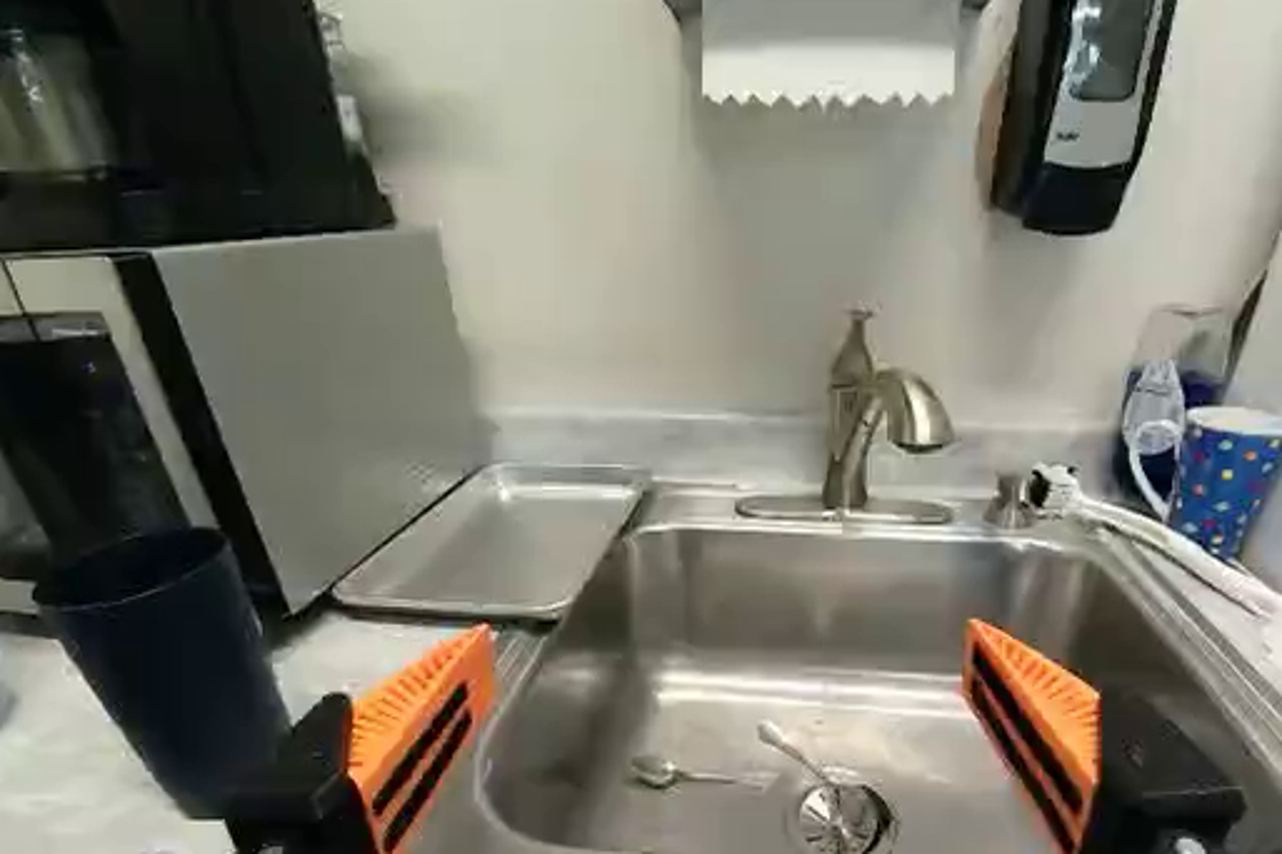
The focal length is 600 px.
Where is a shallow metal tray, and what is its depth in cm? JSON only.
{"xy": [511, 548], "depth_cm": 65.9}
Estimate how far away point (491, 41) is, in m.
0.647
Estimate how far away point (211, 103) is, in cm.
46.2
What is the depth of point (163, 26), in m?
0.439
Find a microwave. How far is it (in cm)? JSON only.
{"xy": [271, 390], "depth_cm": 47.0}
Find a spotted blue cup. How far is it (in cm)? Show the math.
Pixel: (1233, 453)
Edge pixels: (1194, 539), (1248, 410)
Size in pixels = √((1248 - 1194)² + (539 - 410)²) = 140 px
True size ≈ 13.7 cm
Depth = focal length · true size / size in pixels = 600 · 13.7 / 140 = 58.7 cm
